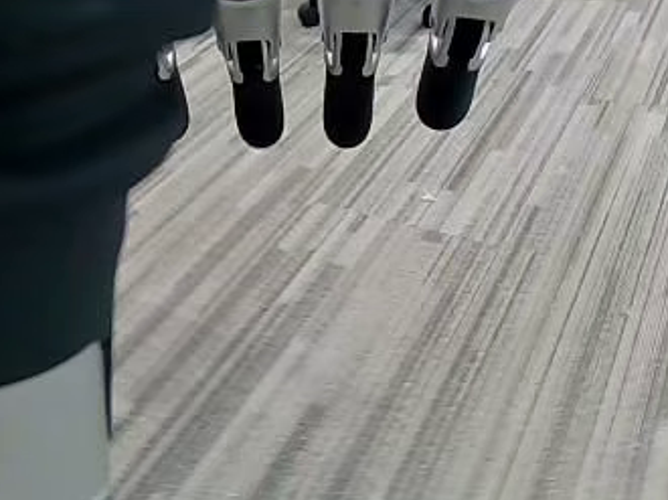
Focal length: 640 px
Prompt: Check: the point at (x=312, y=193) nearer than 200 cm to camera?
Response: yes

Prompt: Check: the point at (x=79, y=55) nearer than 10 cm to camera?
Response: yes

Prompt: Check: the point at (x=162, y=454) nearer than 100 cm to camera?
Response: yes

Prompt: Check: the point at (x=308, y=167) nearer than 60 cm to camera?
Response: no

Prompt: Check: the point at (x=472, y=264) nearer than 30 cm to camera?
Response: no

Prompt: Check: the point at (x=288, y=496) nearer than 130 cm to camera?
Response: yes

